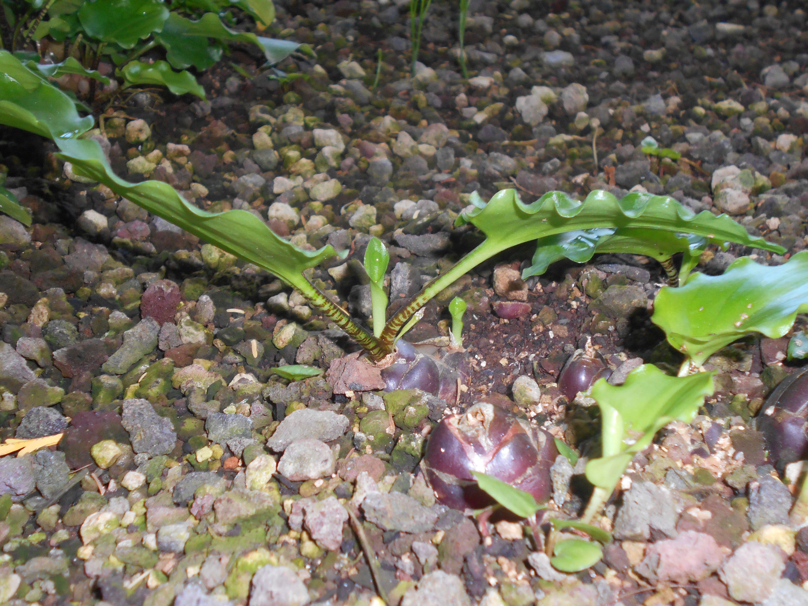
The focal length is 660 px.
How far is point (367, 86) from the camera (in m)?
0.648
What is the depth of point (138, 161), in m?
0.520
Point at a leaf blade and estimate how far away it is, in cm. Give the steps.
Pixel: (161, 77)
Opposite edges: (116, 70), (204, 89)
Apparent size = sqrt((204 - 116)**2 + (89 - 70)**2) = 90 px
True size ~ 6.9 cm
Distance from the camera = focal length * true size / apparent size = 660 * 6.9 / 90 = 50.6 cm
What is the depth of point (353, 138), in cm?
58.4
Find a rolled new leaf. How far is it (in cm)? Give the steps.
Pixel: (377, 280)
Opposite edges: (374, 236), (379, 334)
Apparent size = sqrt((379 - 374)**2 + (334 - 236)**2) = 98 px
True size ~ 5.5 cm
Distance from the camera = focal length * true size / apparent size = 660 * 5.5 / 98 = 37.0 cm
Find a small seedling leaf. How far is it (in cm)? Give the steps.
Pixel: (641, 414)
Opposite edges: (586, 471), (712, 372)
Apparent size = sqrt((712 - 586)**2 + (471 - 372)**2) = 160 px
True size ~ 6.9 cm
Distance from the camera = focal length * true size / apparent size = 660 * 6.9 / 160 = 28.5 cm
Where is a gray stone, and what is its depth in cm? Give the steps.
Pixel: (308, 427)
Opposite edges: (267, 440), (347, 418)
Apparent size = sqrt((347 - 267)**2 + (440 - 418)**2) = 83 px
True size ~ 4.4 cm
Distance from the camera = focal length * true size / apparent size = 660 * 4.4 / 83 = 35.0 cm
